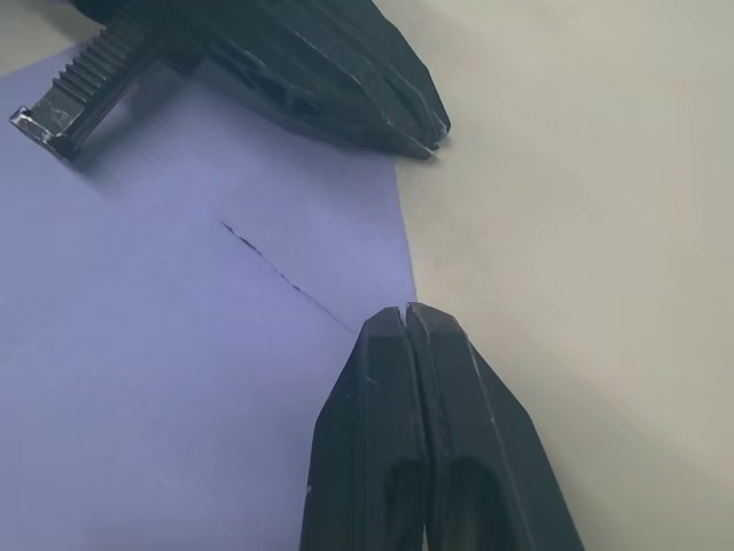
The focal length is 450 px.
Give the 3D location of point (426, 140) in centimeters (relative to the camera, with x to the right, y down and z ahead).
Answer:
(1.5, -3.3, 11.3)

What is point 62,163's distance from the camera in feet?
0.360

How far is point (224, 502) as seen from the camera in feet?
0.267

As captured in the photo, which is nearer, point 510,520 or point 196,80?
point 510,520

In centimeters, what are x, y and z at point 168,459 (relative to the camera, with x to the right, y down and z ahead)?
(-3.8, 3.5, 8.4)

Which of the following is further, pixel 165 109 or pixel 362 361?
pixel 165 109

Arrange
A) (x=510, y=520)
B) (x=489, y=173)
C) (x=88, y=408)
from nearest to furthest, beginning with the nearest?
(x=510, y=520), (x=88, y=408), (x=489, y=173)

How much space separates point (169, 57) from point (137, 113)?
17 mm

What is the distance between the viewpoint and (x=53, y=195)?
0.106 meters

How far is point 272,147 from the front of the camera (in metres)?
0.115

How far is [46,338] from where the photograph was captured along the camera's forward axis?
92 mm

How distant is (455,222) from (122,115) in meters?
0.092

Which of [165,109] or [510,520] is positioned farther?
[165,109]

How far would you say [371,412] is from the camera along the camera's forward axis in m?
0.063

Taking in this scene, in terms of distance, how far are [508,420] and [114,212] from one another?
9.6 cm

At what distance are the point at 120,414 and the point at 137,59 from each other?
80 mm

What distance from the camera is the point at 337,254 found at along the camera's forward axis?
104mm

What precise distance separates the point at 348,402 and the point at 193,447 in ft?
0.123

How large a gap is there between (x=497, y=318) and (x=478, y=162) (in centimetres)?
4.3

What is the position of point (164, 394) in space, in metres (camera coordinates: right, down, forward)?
(-0.041, 0.024, 0.089)

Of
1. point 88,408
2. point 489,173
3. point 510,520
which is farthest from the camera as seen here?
point 489,173

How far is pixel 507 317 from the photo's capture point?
104 millimetres

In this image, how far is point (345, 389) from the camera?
0.233 feet
